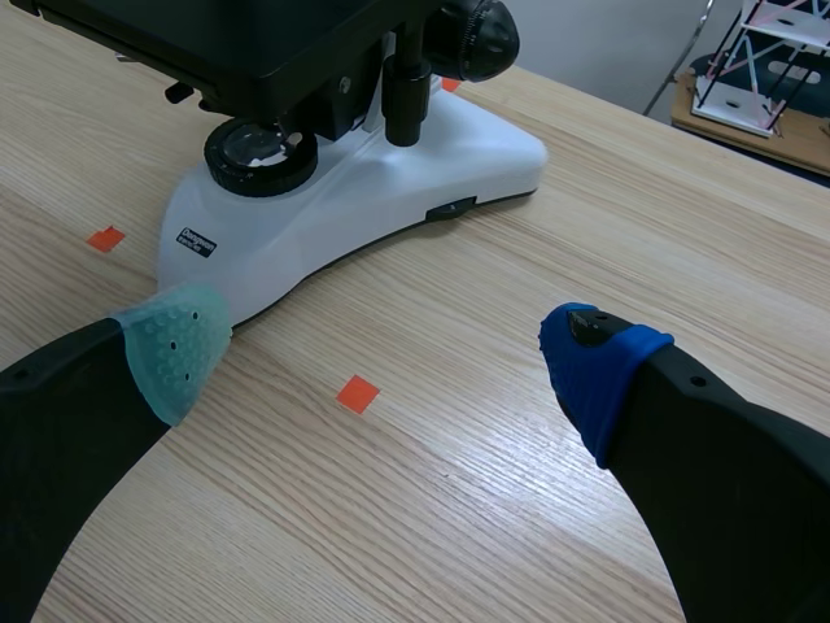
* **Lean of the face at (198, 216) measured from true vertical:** 65°
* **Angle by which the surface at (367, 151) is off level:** 23°
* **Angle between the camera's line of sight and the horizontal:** 56°
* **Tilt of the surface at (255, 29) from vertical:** 86°
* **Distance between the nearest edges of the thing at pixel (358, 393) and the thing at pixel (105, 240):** 7.7 inches
